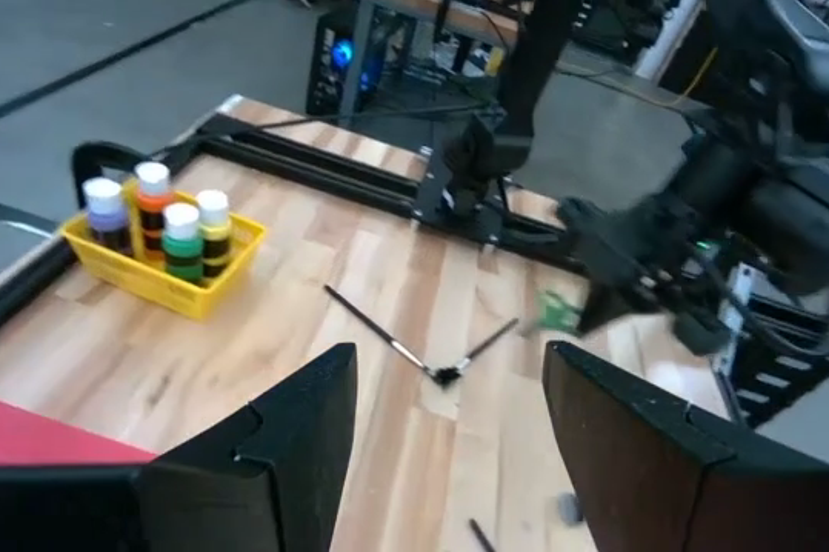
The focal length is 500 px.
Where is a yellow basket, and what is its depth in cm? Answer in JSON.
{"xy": [139, 276], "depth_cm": 45.2}
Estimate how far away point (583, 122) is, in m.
3.564
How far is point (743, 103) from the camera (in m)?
0.330
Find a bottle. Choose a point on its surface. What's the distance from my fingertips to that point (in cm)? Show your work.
Where the fingertips would meet: pixel (460, 367), depth ≈ 11.0 cm
Bottle: pixel (108, 219), depth ≈ 44.1 cm
Forward = object depth − fingertip depth = 44.1 − 11.0 = 33.1 cm
Right of the fingertips ≈ -28.2 cm
Down from the fingertips ≈ -7.3 cm
Total distance = √(forward² + right² + down²) = √(33.1² + (-28.2)² + (-7.3)²) = 44.1 cm
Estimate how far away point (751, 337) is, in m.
0.707
